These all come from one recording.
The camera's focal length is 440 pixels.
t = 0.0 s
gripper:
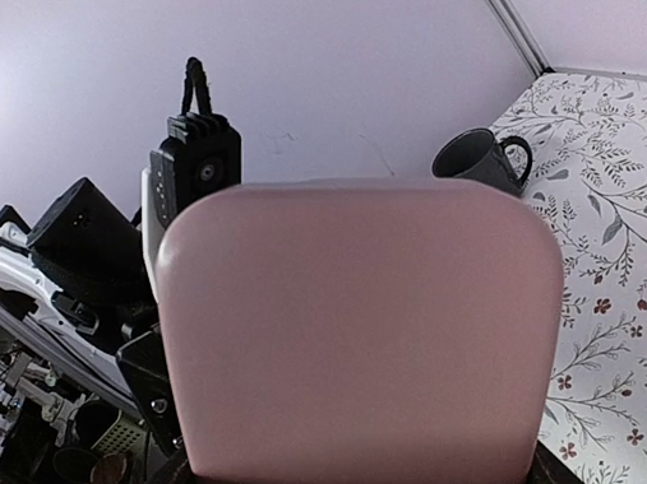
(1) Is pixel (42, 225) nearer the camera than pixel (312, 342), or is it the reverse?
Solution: Pixel (312, 342)
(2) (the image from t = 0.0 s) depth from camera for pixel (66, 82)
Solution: About 55.7 centimetres
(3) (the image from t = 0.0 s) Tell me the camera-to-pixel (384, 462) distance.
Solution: About 7.2 centimetres
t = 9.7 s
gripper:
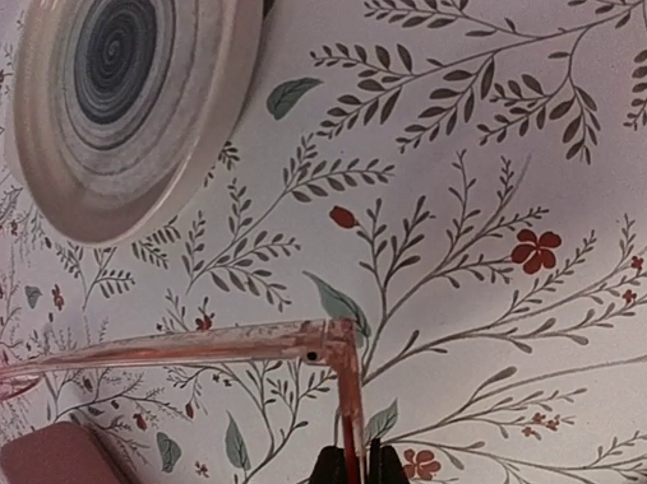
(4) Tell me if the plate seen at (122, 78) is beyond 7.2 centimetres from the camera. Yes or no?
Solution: Yes
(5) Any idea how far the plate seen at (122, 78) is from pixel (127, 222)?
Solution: About 6.9 centimetres
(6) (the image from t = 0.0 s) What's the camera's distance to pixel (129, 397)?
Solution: About 77.1 centimetres
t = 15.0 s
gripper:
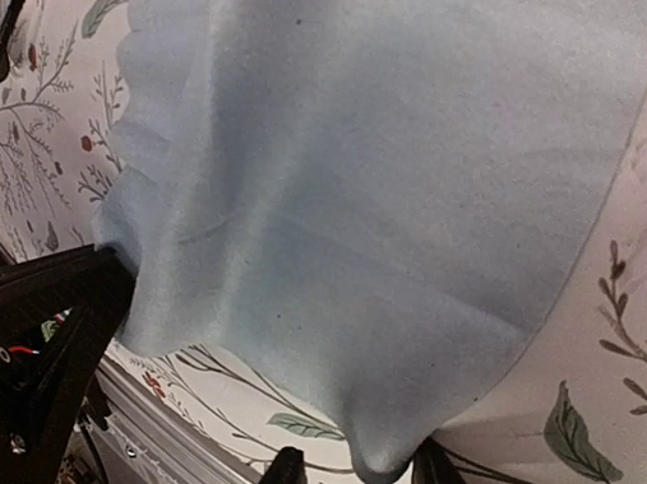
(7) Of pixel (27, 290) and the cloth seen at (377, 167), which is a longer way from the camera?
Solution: Pixel (27, 290)
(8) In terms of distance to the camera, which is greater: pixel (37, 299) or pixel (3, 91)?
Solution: Pixel (3, 91)
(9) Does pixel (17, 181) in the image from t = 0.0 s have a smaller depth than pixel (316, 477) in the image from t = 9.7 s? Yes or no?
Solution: No
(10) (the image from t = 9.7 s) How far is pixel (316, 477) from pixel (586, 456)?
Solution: About 10.1 centimetres
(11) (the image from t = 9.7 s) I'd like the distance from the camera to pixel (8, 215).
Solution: About 28.2 centimetres
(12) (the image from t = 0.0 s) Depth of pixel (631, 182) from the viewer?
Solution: About 38.5 centimetres
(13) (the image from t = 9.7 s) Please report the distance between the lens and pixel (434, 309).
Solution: About 13.6 centimetres
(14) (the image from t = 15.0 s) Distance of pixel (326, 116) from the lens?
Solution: About 7.3 centimetres
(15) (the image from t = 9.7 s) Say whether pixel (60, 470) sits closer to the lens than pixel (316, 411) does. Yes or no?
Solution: No
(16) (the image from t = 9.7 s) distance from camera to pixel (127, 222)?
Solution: About 17.0 centimetres
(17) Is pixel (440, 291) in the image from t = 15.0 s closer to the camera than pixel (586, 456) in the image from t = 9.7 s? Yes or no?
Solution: Yes
